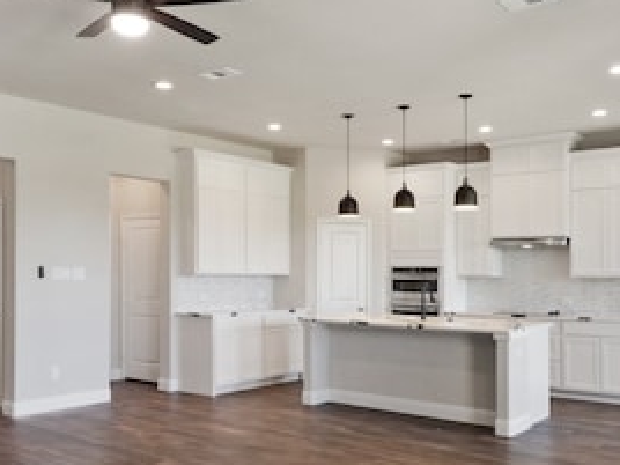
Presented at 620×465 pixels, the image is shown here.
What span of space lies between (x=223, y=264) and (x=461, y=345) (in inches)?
121

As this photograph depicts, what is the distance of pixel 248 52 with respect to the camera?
5075mm

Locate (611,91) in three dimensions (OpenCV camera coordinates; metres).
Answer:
(2.55, -1.19, 6.14)

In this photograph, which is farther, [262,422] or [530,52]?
[262,422]

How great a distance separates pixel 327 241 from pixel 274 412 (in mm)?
2840

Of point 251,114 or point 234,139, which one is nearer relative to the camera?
point 251,114

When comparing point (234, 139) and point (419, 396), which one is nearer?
point (419, 396)

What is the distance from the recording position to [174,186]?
7954 mm

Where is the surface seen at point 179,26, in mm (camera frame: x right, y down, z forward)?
(-666, -1039, 3612)

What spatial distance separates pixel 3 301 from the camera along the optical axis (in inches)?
259

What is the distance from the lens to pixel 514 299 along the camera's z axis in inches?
337

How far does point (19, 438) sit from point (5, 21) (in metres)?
3.20

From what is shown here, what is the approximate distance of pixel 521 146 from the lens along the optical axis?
8165mm

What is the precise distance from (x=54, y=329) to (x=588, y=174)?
5777 mm

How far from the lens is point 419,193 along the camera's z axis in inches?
344

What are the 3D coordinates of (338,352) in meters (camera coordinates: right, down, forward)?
(0.28, 1.21, 7.05)

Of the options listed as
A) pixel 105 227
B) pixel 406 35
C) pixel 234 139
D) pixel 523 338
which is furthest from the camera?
pixel 234 139

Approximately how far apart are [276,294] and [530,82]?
449 cm

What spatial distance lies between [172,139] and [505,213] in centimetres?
388

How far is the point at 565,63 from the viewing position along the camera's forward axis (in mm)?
5336

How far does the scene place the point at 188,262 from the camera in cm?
791

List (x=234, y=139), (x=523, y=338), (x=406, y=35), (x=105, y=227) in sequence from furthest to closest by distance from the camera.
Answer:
(x=234, y=139)
(x=105, y=227)
(x=523, y=338)
(x=406, y=35)

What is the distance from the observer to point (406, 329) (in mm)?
6384
